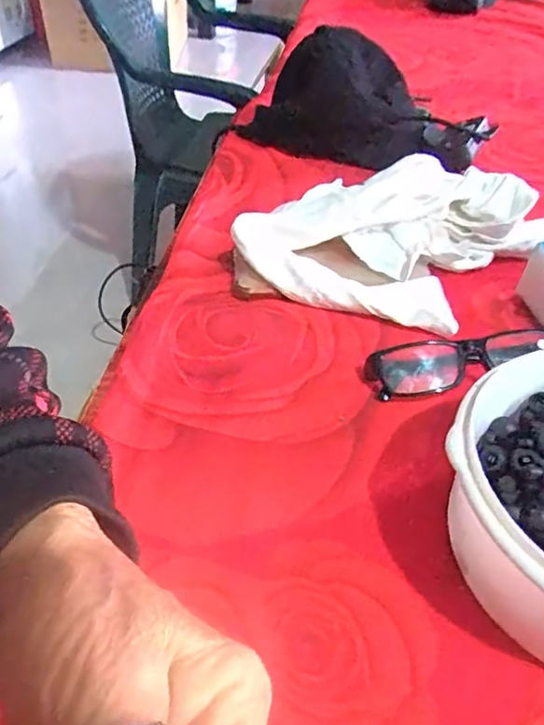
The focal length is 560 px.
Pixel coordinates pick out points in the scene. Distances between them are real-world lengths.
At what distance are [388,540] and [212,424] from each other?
127 mm

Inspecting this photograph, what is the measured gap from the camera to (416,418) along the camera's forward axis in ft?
1.188

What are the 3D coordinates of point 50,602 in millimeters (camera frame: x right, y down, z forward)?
(-61, 66, 151)

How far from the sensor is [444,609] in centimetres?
27.1

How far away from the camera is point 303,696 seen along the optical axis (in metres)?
0.241

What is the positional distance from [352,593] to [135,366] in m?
0.206

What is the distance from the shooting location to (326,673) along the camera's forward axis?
0.816 ft

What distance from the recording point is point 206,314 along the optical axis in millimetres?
430

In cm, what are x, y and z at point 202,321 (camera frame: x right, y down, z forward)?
(-5.2, -3.1, 42.3)

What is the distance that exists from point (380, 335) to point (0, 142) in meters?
1.907

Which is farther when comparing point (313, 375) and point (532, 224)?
point (532, 224)

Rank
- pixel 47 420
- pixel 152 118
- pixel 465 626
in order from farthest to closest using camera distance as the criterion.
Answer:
1. pixel 152 118
2. pixel 465 626
3. pixel 47 420

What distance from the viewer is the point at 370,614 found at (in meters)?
0.270

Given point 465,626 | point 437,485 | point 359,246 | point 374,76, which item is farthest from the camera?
point 374,76

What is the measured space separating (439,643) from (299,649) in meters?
0.066

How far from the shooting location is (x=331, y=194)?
487 millimetres

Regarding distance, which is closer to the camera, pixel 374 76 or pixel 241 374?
pixel 241 374

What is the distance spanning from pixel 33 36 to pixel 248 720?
9.144 ft

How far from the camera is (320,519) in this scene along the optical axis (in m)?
0.314

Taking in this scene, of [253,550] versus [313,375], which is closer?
[253,550]

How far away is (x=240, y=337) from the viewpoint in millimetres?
416

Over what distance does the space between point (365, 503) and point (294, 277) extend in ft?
0.661

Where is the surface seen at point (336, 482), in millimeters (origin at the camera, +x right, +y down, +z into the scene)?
(38, 72, 332)
